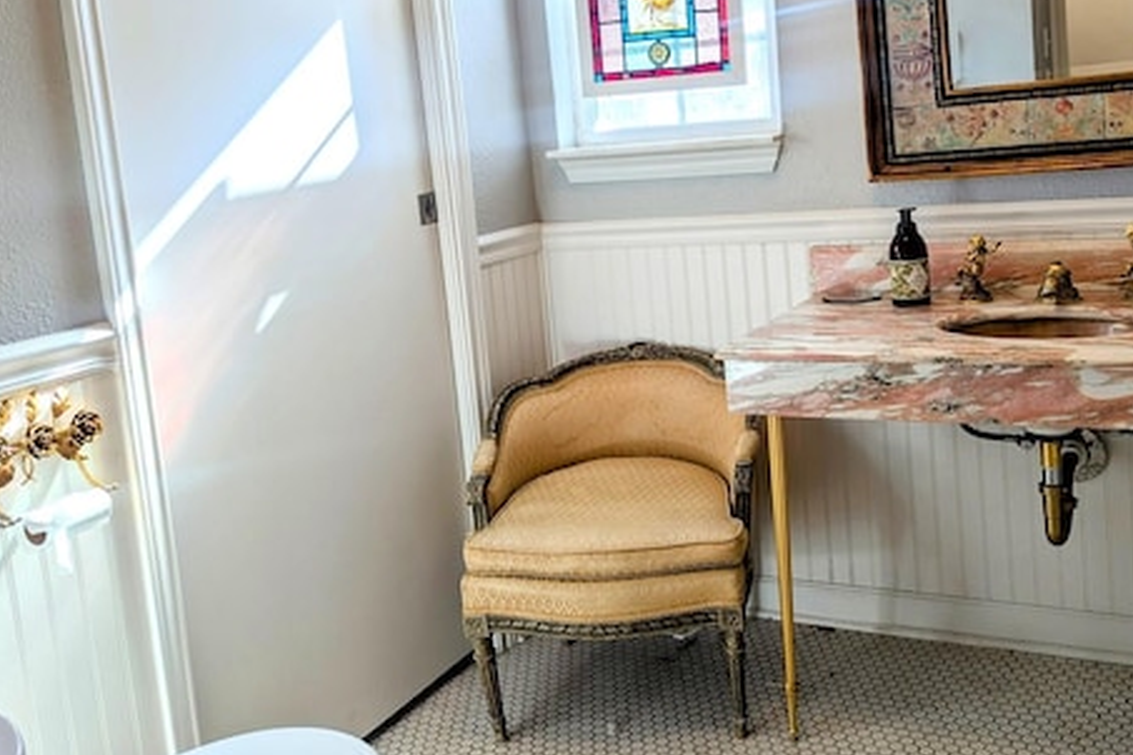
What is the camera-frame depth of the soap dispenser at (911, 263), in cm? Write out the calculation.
Opposite edges: (905, 207), (910, 305)
Physical size across the line of sight: about 20.3 cm
Apparent size = sqrt((910 - 905)^2 + (305 - 207)^2) = 98 px
Focal length: about 1150 px
Depth = focal length * physical size / apparent size = 1150 * 20.3 / 98 = 238.2 cm
